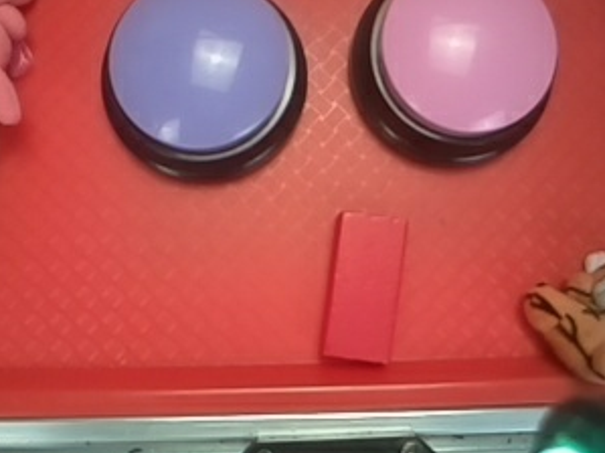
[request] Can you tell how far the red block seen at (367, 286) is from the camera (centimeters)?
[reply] Maybe 27.9 cm.
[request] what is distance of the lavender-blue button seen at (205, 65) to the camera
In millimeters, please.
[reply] 261 mm or so.
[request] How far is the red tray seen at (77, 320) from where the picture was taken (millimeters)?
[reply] About 283 mm from the camera.
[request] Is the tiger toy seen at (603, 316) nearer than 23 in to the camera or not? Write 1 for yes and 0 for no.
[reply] 1
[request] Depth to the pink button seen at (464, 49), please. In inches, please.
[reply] 10.6 in from the camera.
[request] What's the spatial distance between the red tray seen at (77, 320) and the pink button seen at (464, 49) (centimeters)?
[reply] The distance is about 19.6 cm.
